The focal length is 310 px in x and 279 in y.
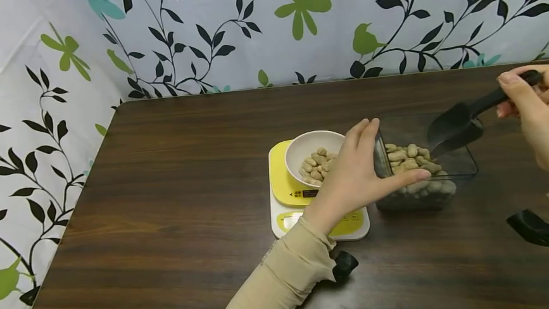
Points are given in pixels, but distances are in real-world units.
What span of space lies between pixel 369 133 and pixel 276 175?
0.617 ft

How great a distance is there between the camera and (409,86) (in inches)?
26.90

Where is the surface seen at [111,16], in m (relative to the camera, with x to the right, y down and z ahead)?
(-0.308, -0.291, 0.538)

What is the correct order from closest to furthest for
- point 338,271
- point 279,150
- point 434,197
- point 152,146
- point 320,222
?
point 320,222 < point 338,271 < point 434,197 < point 279,150 < point 152,146

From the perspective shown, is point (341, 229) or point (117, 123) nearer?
point (341, 229)

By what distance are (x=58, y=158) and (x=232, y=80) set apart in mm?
390

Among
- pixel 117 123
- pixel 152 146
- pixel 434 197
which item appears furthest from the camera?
pixel 117 123

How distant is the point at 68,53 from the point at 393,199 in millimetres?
662

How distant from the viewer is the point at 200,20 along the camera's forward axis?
54.5 centimetres

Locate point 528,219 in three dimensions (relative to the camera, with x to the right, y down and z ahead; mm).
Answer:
(267, 75, 353)

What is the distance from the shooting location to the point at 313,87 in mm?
704

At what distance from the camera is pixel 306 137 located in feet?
1.775

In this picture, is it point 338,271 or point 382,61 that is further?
point 382,61

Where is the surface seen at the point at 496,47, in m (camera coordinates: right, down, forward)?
(0.442, -0.239, 0.637)

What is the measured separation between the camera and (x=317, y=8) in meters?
0.554

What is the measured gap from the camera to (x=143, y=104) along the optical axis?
0.732m

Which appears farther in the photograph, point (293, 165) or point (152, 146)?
point (152, 146)

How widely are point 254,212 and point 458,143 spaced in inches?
12.36

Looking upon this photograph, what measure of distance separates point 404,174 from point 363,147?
0.183 ft

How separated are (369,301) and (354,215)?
0.124 metres

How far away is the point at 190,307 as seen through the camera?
44.8 centimetres

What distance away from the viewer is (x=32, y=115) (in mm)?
477

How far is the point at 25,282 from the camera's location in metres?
0.463
